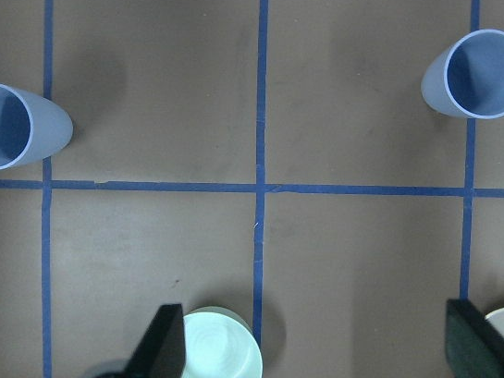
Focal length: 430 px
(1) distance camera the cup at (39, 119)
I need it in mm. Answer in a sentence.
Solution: In camera coordinates, the cup at (39, 119) has a depth of 405 mm.
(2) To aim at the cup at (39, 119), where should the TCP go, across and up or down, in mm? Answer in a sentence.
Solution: Lining the jaws up with the cup at (39, 119) requires a translation of 242 mm left and 68 mm up.
